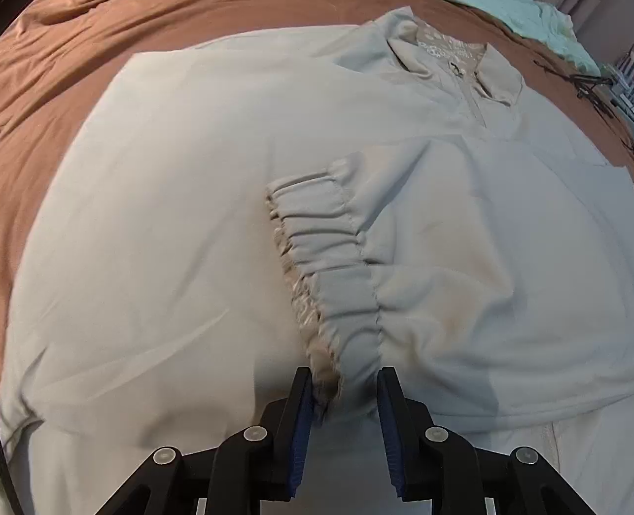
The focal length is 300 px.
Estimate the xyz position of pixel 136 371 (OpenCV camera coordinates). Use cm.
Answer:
(-7.7, 4.5, 10.5)

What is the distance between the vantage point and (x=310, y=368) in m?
0.112

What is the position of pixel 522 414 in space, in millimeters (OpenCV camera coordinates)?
(108, 80, 117)

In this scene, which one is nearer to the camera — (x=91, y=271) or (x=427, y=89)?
(x=91, y=271)

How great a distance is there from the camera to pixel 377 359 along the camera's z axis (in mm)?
111

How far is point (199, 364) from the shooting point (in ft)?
0.370

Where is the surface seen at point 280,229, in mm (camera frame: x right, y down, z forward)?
(-16, -12, 132)

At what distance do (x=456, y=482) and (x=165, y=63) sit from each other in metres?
0.302

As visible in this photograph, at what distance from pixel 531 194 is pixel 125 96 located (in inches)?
12.42

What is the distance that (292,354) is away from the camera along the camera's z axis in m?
0.121

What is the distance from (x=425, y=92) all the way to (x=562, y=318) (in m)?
0.207

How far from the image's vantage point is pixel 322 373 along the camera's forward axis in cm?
10.9

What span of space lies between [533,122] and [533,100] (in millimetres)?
60

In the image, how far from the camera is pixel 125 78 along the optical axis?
182mm

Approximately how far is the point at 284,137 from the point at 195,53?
0.133 m

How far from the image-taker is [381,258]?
0.424 ft

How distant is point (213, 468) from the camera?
0.187 feet

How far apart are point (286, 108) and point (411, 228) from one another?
0.114 metres

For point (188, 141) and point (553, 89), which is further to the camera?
point (553, 89)

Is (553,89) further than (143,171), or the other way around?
(553,89)

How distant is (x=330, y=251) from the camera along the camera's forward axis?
127 mm

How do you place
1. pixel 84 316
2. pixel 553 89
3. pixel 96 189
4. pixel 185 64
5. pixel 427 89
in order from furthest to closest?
pixel 553 89 → pixel 427 89 → pixel 185 64 → pixel 96 189 → pixel 84 316

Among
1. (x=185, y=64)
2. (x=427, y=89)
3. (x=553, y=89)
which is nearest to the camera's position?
(x=185, y=64)
